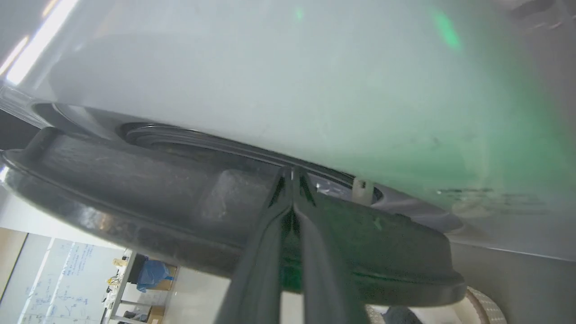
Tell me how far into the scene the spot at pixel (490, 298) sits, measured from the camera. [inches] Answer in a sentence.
The camera is separated from the spot at pixel (490, 298) by 15.2 in.
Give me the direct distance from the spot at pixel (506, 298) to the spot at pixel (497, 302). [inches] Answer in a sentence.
As the crow flies, the spot at pixel (506, 298) to the spot at pixel (497, 302) is 0.7 in.
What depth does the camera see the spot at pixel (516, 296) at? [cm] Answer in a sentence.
Measured from the camera, the spot at pixel (516, 296) is 36.0 cm away.
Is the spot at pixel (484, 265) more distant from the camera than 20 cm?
yes
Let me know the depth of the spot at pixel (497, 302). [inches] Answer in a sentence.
In camera coordinates, the spot at pixel (497, 302) has a depth of 14.8 in.
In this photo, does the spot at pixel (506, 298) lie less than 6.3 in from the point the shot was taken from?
no
